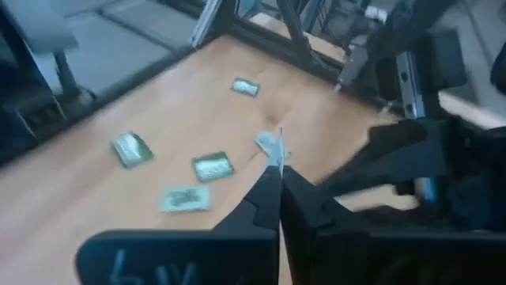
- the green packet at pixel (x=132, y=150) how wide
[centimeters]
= 3.8
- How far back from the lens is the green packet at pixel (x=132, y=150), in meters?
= 0.345
